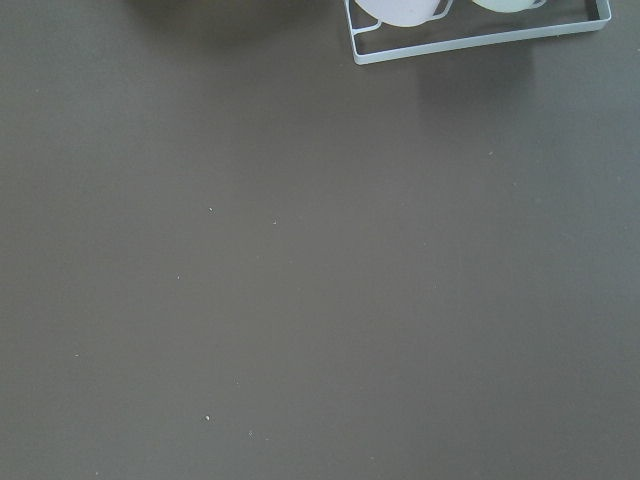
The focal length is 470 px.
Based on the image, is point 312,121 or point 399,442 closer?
point 399,442

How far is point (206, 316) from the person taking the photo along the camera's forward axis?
39.8 centimetres

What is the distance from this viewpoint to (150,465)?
383 millimetres

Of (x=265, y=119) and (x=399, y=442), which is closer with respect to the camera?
(x=399, y=442)

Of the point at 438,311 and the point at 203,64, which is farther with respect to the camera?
the point at 203,64

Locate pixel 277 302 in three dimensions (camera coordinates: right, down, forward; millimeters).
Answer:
(-37, 51, 397)

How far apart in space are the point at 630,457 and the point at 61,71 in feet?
1.954

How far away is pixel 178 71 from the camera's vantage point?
1.410ft

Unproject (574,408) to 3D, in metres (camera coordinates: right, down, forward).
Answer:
(0.205, 0.134, 0.374)

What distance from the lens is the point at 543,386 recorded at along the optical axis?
378 millimetres

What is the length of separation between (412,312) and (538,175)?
0.161 metres

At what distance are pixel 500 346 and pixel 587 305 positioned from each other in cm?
8.0

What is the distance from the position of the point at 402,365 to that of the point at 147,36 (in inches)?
14.88

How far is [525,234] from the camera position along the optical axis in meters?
0.395

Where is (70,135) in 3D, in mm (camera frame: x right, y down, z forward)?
(-229, -99, 426)

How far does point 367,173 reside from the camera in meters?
0.409

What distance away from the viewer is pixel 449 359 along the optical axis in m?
0.384

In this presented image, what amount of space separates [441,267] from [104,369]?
0.983 ft

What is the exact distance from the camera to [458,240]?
397mm

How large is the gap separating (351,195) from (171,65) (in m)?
0.207

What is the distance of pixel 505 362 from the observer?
38.2 cm
